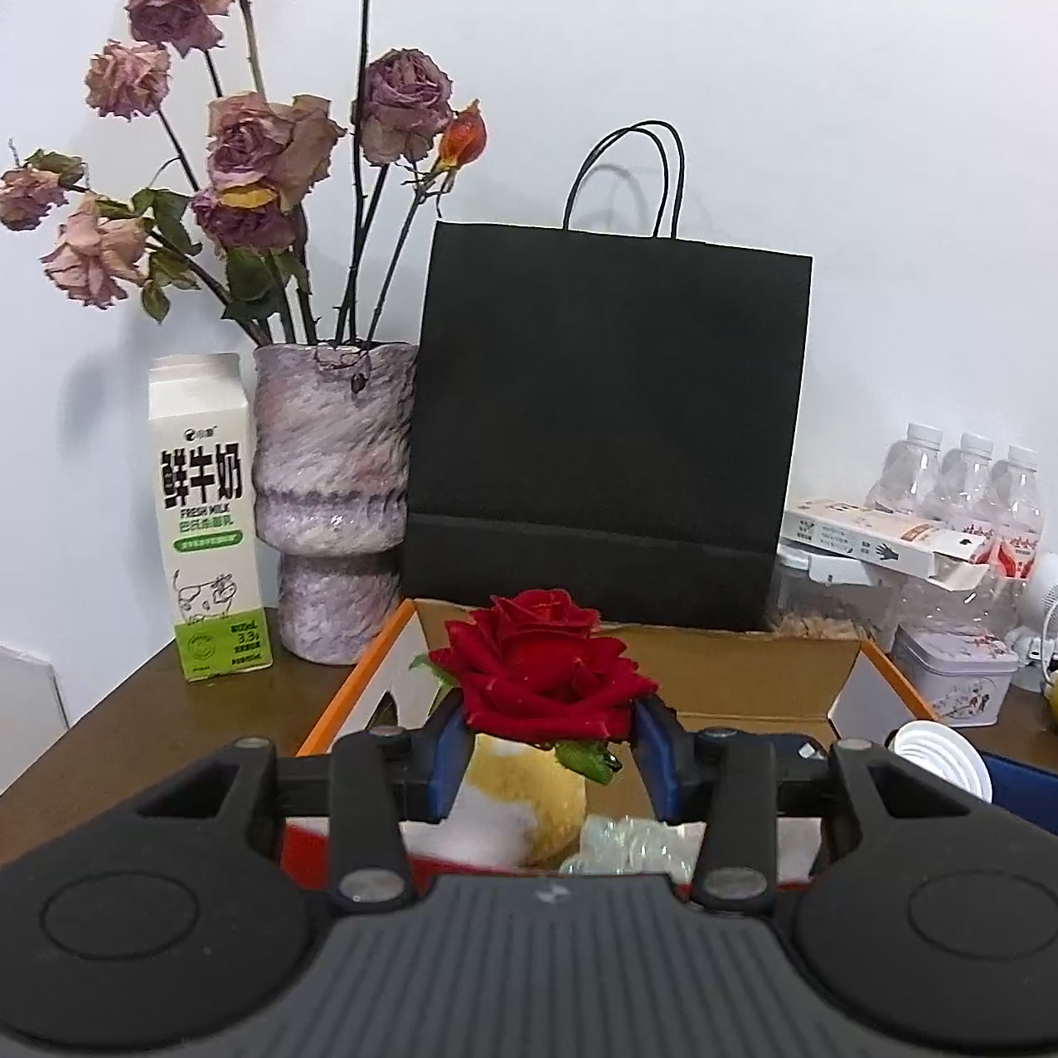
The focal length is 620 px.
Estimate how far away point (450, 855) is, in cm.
22.1
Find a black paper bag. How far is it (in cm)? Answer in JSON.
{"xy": [606, 413], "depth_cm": 39.2}
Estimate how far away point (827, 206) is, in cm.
43.2
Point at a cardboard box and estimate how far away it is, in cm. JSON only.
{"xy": [891, 541], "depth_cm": 38.1}
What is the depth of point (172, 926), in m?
0.045
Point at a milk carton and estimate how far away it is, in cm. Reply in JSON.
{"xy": [201, 428], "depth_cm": 36.1}
